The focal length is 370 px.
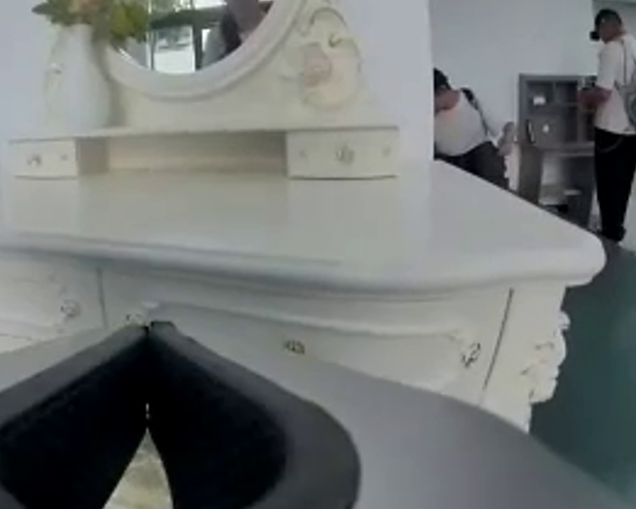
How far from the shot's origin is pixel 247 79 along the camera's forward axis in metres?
0.606

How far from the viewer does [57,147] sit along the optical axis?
1.692ft

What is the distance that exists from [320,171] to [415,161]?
0.217m

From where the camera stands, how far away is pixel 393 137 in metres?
0.564

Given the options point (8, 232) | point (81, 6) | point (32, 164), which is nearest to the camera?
point (8, 232)

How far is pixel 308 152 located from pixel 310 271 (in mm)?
293

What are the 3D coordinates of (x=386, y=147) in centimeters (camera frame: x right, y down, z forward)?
(10.6, -15.3, 56.7)

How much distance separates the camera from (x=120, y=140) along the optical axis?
0.604 meters

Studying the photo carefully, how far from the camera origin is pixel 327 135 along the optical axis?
54.9 centimetres

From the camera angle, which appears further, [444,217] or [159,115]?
[159,115]

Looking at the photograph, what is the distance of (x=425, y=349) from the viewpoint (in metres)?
0.349

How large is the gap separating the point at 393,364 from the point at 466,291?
88 mm

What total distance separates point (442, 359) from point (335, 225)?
157 millimetres

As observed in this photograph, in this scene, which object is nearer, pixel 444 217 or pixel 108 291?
pixel 108 291

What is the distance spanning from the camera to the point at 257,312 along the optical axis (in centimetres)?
34.3

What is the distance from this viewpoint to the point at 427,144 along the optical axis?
68.9 centimetres

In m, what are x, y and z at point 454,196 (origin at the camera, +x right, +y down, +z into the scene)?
(0.176, -0.068, 0.503)

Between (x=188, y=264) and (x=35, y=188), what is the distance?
386 millimetres

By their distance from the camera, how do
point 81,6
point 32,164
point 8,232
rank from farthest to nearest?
point 32,164, point 81,6, point 8,232

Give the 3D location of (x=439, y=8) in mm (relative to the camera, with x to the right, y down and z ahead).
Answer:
(1113, -1807, 2687)

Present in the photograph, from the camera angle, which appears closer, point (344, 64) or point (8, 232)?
point (8, 232)

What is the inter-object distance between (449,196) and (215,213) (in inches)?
11.66

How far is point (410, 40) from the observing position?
2.009 ft
